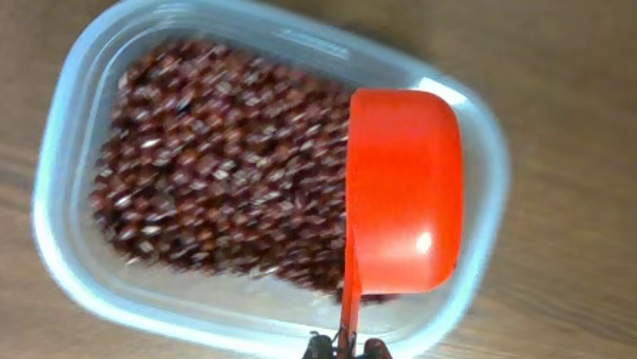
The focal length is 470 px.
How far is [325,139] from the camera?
0.193 metres

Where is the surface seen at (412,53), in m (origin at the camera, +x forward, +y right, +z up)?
(0.242, 0.050, 0.066)

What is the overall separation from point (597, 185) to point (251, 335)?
0.741ft

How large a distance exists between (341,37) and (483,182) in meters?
0.078

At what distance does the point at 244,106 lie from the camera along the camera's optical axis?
0.605ft

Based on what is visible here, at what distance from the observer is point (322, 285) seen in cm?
20.2

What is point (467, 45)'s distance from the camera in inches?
9.73

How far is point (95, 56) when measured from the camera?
15.1cm

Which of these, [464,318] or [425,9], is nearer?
[425,9]

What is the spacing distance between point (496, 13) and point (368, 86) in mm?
112

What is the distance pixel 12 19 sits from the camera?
8.38 inches

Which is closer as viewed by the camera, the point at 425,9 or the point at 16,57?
the point at 16,57

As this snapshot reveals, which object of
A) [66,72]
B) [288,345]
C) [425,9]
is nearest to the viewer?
[66,72]

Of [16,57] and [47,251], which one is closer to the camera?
[47,251]

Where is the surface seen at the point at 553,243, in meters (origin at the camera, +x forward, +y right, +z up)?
(0.271, 0.143, -0.039)

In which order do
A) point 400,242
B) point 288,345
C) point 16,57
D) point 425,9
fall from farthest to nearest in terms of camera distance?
1. point 425,9
2. point 16,57
3. point 288,345
4. point 400,242

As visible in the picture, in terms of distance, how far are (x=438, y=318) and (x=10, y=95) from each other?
20.9 cm

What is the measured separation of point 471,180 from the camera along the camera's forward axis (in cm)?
18.5

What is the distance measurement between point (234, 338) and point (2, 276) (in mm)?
127

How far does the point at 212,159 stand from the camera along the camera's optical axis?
7.34 inches

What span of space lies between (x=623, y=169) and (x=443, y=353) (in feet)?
0.524

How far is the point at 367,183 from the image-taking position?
101 mm

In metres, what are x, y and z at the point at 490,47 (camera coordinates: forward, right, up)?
(0.249, 0.094, 0.072)
